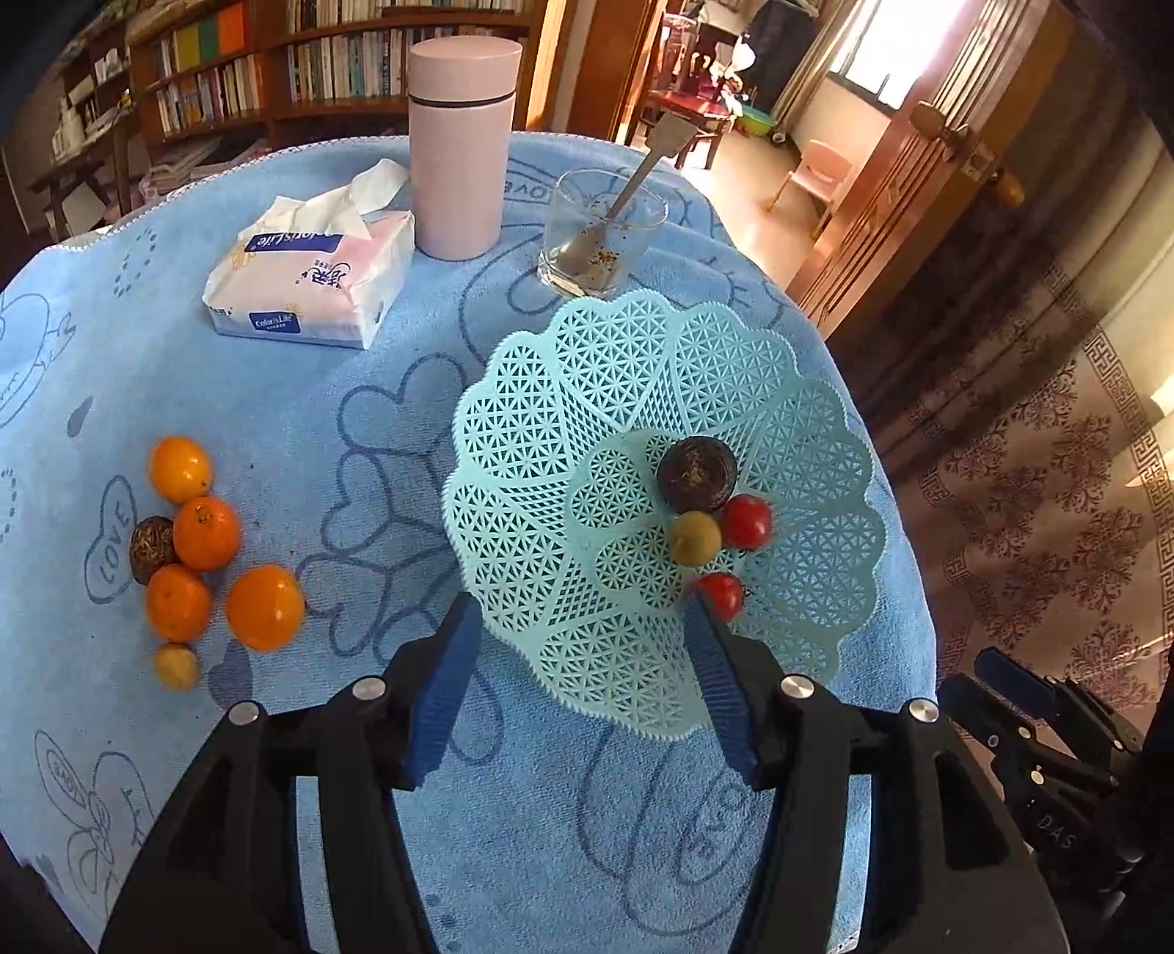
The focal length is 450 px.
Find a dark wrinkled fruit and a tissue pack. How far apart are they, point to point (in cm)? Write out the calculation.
Dark wrinkled fruit: at (698, 468), depth ≈ 22.1 cm
Tissue pack: at (312, 273), depth ≈ 20.0 cm
Offset in the image plane ≈ 23.7 cm
Depth offset = 22.1 − 20.0 = 2.1 cm
Total distance = √(offset in the image plane² + depth offset²) = √(23.7² + 2.1²) = 23.8 cm
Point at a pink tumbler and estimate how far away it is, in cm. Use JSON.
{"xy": [450, 220], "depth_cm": 25.6}
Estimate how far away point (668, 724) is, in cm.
15.3
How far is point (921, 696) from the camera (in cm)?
19.5
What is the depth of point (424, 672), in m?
0.082
